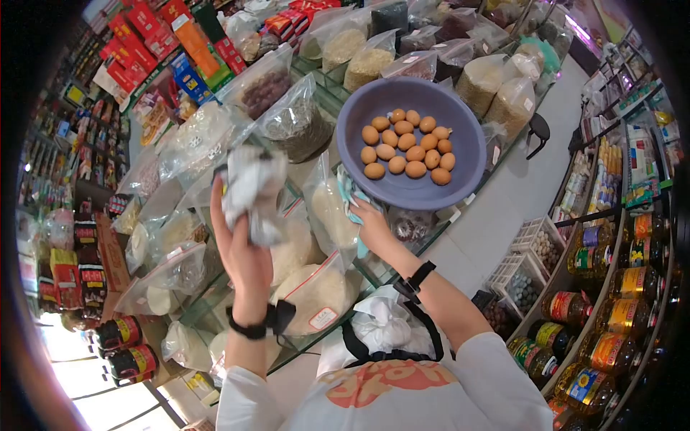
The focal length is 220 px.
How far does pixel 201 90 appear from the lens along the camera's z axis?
3.841 feet

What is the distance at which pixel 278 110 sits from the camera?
1.989 feet

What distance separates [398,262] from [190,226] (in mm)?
700

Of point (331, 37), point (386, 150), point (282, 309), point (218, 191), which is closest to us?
point (218, 191)

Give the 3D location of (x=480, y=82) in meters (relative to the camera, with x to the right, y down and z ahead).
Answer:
(0.431, -0.439, 0.553)

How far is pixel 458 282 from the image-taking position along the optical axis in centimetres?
134.3

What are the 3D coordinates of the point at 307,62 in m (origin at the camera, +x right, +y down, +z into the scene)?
(-0.191, -0.647, 0.771)

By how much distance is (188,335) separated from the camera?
0.515 meters

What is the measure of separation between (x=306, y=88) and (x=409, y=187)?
1.405 feet

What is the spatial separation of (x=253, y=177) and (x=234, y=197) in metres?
0.035

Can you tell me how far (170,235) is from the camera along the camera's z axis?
57.8 cm

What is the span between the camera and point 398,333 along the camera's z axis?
1.230ft

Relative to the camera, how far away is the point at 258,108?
623mm

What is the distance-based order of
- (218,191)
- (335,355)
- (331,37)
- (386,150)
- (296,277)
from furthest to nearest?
(331,37)
(386,150)
(296,277)
(335,355)
(218,191)

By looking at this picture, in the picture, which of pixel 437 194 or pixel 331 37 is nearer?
pixel 437 194

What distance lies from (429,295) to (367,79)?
64.1cm

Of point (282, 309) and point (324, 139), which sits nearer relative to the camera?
point (282, 309)

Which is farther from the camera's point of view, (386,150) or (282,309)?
(386,150)

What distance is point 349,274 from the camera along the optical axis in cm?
60.5

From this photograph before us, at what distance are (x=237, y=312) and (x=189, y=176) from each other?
58.2 centimetres

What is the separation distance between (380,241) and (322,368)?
321 mm

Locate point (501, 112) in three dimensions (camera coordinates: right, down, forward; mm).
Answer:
(512, -347, 571)

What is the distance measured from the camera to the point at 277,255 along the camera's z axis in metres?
0.495
